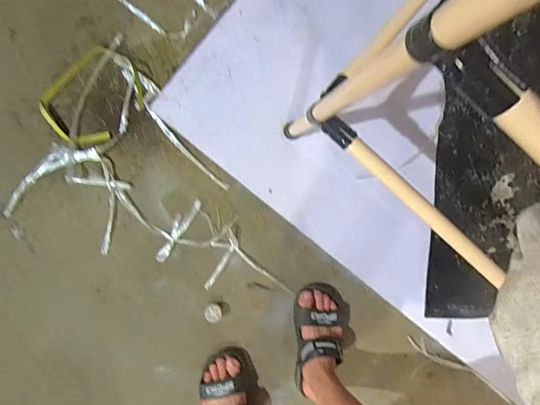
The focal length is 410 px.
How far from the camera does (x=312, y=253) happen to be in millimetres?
917

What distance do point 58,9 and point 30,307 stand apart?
2.162 ft

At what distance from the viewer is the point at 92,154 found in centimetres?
84.3

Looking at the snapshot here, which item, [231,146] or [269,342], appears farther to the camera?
[269,342]

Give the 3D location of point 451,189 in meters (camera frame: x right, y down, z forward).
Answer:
(0.410, -0.029, 0.919)

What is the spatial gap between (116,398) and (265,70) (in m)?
0.785

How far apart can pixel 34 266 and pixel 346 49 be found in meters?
0.806

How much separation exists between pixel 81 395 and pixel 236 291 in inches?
16.28

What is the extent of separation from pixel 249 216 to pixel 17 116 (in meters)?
0.524

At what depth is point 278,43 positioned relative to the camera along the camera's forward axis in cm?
85.2

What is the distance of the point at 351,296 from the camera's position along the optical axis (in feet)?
3.111

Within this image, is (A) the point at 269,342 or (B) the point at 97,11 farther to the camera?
(A) the point at 269,342

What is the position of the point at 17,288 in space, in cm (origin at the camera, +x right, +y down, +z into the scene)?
(-53.8, 18.3, 86.9)

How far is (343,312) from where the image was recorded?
3.090ft

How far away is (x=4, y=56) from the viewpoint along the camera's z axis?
2.697 ft

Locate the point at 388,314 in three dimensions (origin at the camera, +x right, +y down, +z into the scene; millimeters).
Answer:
(282, 264, 963)

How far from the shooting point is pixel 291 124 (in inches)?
32.93

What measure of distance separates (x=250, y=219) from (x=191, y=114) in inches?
10.09

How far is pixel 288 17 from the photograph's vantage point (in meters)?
0.849

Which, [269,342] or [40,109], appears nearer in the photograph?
[40,109]

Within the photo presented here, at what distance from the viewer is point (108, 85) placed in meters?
0.836
